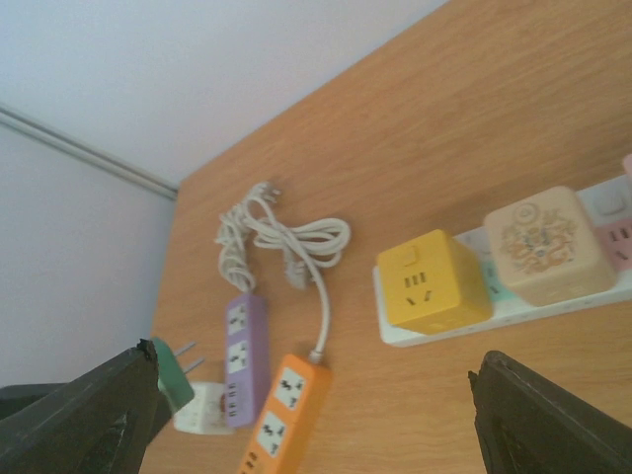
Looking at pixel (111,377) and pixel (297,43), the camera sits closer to pixel (111,377).
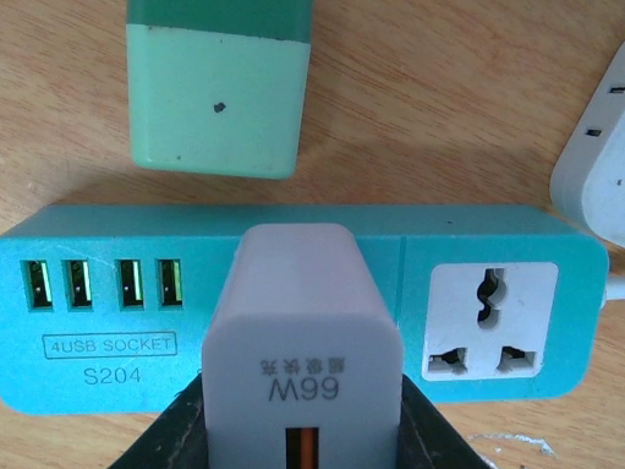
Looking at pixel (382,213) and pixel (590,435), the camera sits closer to pixel (382,213).
